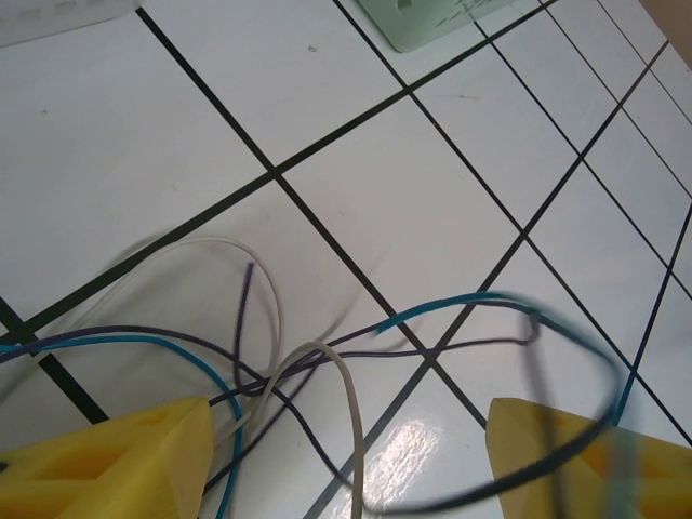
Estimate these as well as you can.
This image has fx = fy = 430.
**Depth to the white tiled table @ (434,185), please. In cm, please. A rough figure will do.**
It's 21 centimetres away.

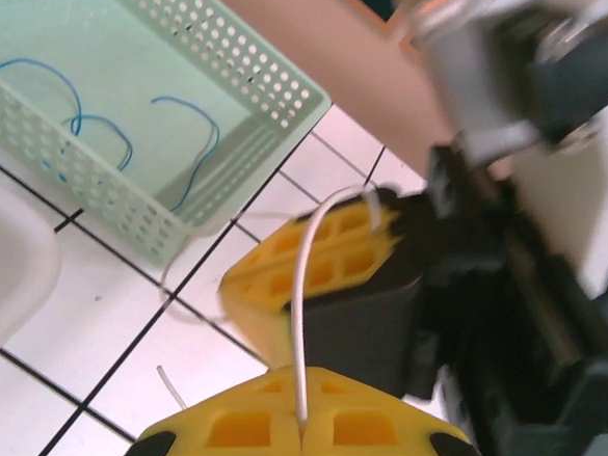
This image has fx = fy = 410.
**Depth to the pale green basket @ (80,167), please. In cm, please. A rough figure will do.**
It's 28 centimetres away.

